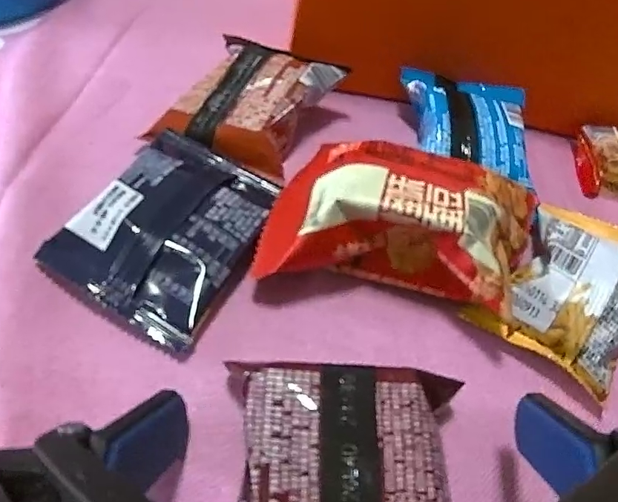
Prompt: So how far away from us is the dark red snack packet at 343,462 in this picture in meters? Number only.
Response: 0.129

Prompt: closer to camera: the point at 579,153 or the point at 609,398?
Response: point at 609,398

Prompt: What's the range from the camera to the point at 579,350 in meters? Number only.
Response: 0.179

Prompt: Report the depth value at the point at 135,20. Use meters. Number only.
Response: 0.341

Prompt: Could you figure out which of the point at 228,211 and the point at 521,476 is farther away?
Response: point at 228,211

